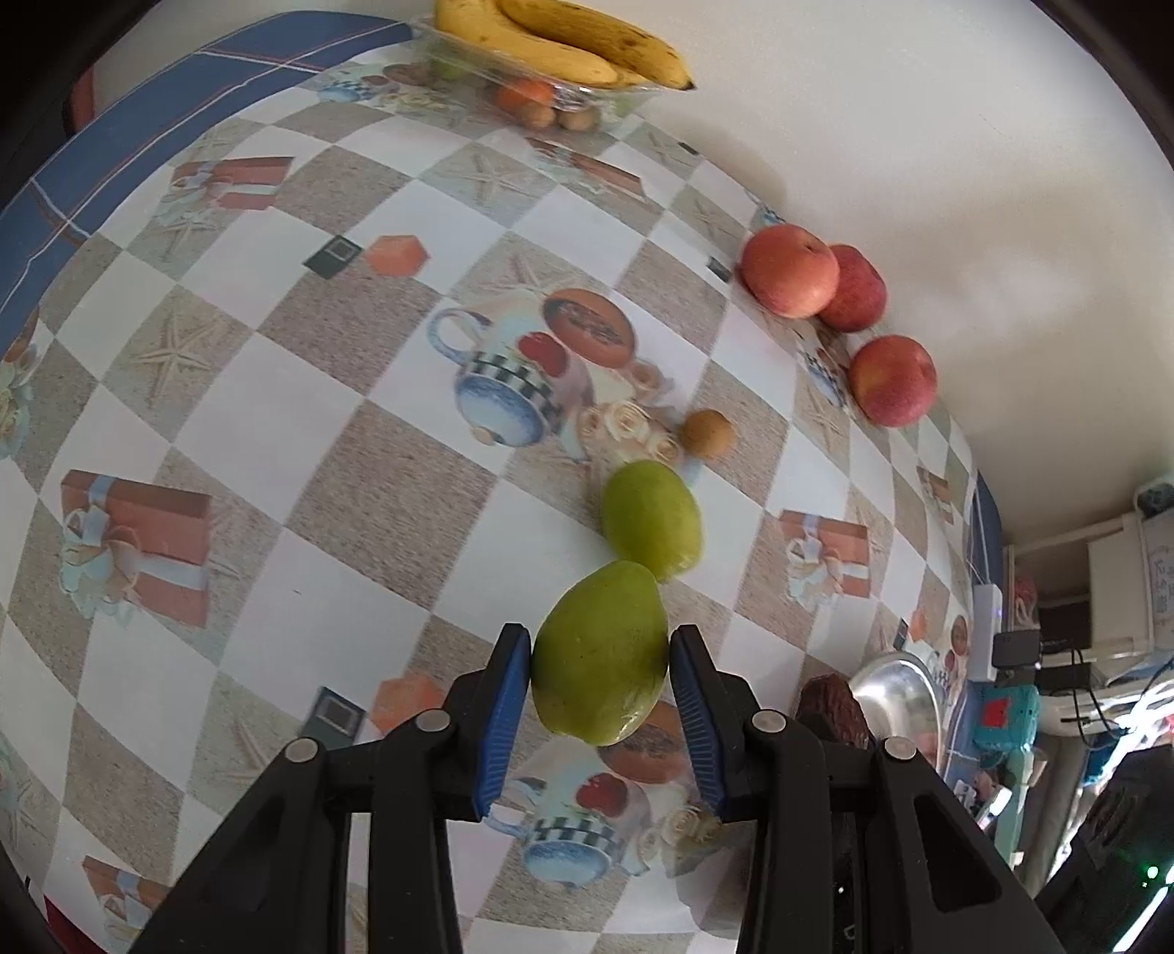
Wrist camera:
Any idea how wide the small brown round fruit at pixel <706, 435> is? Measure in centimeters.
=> About 2.5 centimeters
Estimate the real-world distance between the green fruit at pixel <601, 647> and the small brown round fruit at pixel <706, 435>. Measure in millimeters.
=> About 126 millimeters
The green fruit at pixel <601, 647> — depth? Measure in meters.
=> About 0.112 meters
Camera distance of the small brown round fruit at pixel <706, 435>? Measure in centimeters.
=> About 20.3 centimeters
